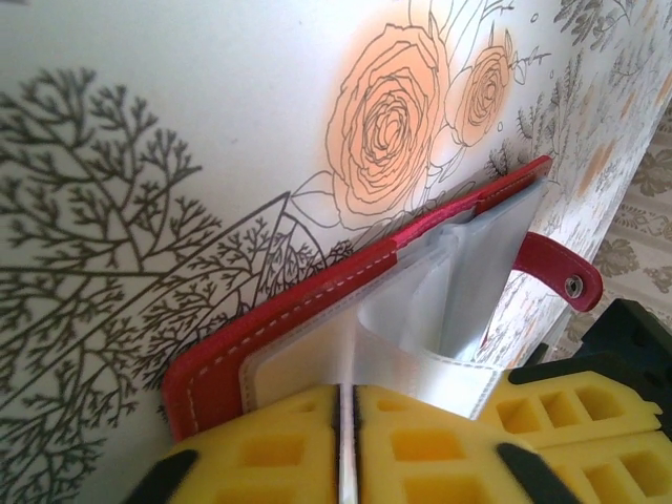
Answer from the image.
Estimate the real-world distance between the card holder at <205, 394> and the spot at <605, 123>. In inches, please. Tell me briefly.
Approximately 11.2 inches.
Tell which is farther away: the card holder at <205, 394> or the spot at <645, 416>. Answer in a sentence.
That's the spot at <645, 416>.
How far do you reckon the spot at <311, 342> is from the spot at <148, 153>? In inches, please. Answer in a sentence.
The distance is about 1.9 inches.
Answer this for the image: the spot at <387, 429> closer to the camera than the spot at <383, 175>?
yes
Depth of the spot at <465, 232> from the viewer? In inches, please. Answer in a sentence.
It's about 4.6 inches away.
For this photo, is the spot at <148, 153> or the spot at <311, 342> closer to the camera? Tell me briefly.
the spot at <148, 153>
